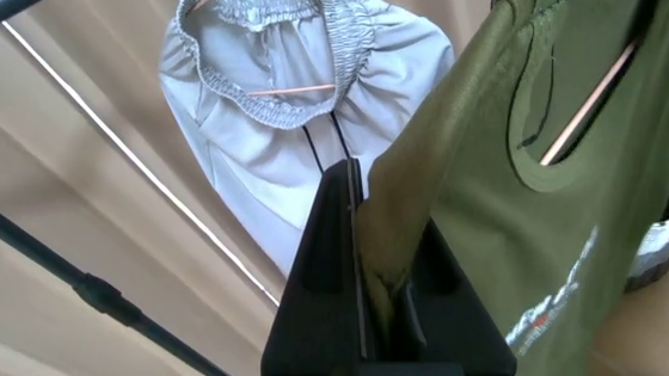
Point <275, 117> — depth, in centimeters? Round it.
47 cm or so.
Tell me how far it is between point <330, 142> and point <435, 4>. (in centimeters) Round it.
47 cm
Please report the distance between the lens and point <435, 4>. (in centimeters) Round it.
The depth is 78 cm.
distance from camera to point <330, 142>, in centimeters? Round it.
Around 49 cm.
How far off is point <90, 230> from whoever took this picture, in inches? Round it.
25 in from the camera.
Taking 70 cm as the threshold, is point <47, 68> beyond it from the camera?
No
